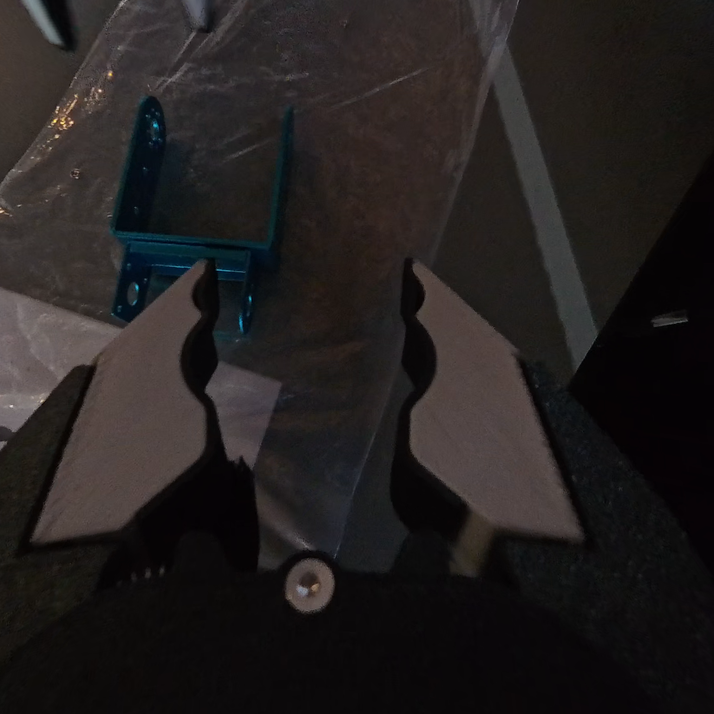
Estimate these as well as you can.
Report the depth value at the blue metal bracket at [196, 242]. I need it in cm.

~13.5 cm.

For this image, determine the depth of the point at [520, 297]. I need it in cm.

~17.3 cm.

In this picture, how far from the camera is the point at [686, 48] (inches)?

~7.9 in.

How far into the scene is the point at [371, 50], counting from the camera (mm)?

~185 mm.

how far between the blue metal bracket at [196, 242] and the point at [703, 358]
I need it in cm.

~18.6 cm.

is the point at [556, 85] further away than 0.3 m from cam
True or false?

False.

